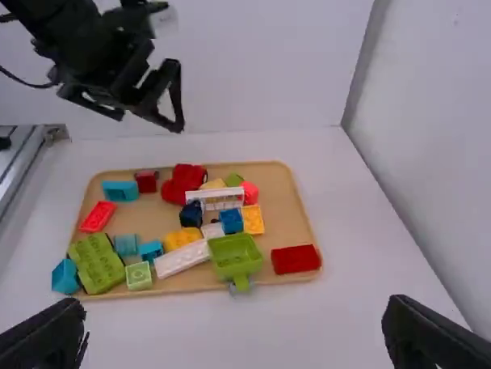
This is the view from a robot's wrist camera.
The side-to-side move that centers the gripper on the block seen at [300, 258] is 3.7 inches right.
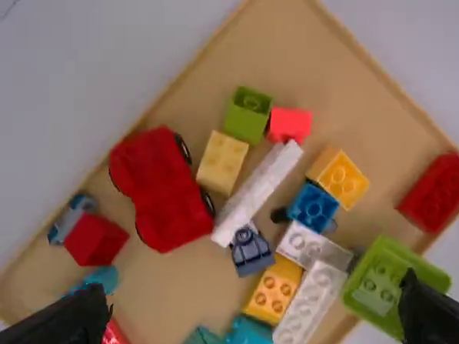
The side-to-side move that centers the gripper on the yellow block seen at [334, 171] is 2.6 inches right.
